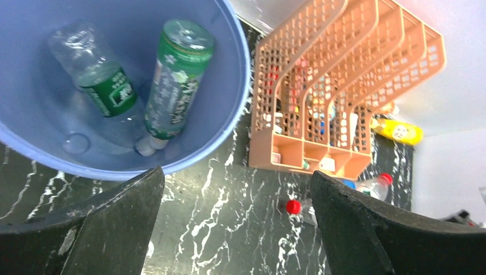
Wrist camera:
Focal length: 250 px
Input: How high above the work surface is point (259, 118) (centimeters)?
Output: Its height is 2.4 cm.
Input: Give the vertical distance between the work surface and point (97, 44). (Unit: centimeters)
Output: It's 15.9 cm up.
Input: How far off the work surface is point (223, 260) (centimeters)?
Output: Its height is 0.0 cm.
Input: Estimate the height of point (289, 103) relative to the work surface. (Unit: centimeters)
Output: Its height is 4.1 cm.
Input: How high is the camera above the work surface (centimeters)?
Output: The camera is at 49.3 cm.
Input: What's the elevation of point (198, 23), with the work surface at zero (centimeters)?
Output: Its height is 22.6 cm.
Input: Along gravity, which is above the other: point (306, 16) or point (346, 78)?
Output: Point (306, 16) is higher.
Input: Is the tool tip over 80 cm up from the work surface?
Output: no
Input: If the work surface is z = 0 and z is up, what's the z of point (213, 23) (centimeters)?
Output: It's 24.5 cm up.
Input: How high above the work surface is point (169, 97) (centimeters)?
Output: It's 17.9 cm up.
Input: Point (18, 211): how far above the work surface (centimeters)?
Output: Its height is 0.0 cm.
